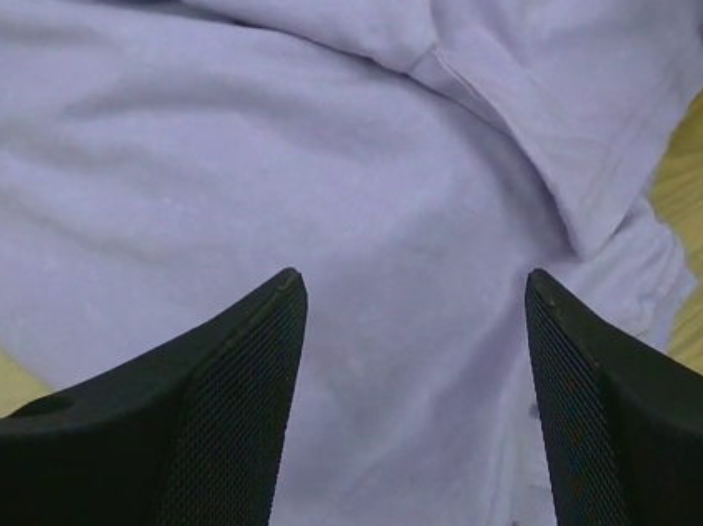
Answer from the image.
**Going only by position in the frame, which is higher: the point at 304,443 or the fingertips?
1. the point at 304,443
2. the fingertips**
2

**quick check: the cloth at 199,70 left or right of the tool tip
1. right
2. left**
2

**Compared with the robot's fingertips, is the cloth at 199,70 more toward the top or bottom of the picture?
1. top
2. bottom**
1

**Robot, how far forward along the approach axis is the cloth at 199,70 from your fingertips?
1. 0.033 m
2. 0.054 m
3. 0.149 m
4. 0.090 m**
4

